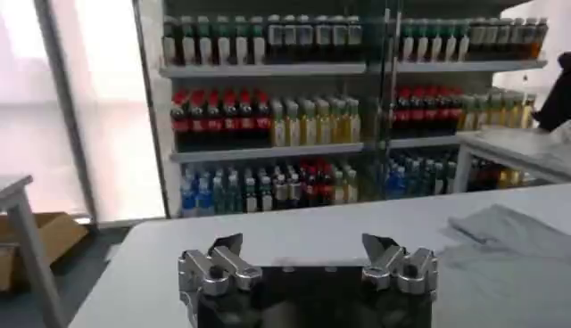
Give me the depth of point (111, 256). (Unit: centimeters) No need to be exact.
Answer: 174 cm
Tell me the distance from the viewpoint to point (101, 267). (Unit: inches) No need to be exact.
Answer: 65 in
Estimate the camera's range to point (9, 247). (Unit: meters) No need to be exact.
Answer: 1.47 m
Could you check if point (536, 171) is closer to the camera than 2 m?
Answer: yes
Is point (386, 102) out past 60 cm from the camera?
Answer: yes
